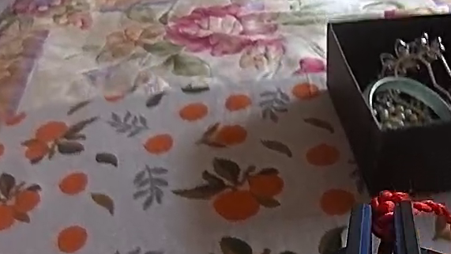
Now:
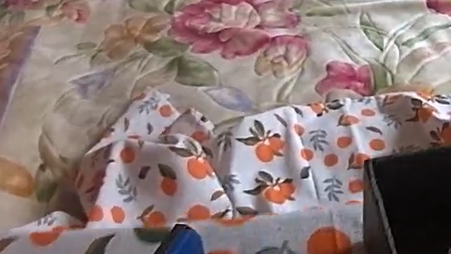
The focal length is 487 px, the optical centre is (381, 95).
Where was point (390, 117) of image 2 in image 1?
hidden
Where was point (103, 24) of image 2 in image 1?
[105, 31]
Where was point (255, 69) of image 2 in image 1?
[240, 63]
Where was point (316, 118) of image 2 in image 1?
hidden
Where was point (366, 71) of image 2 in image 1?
hidden
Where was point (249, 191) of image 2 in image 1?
hidden
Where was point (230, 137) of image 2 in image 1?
hidden
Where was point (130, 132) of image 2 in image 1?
hidden
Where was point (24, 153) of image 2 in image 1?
hidden
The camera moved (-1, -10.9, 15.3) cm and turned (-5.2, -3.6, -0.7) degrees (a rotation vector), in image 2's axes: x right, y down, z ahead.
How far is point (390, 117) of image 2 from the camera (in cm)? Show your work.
Match in image 1: hidden, so can't triangulate
Estimated depth ≈ 69.6 cm
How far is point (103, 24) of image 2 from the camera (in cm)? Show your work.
Match in image 1: (105, 31)
Lens distortion: too large to triangulate
Estimated depth ≈ 92.1 cm
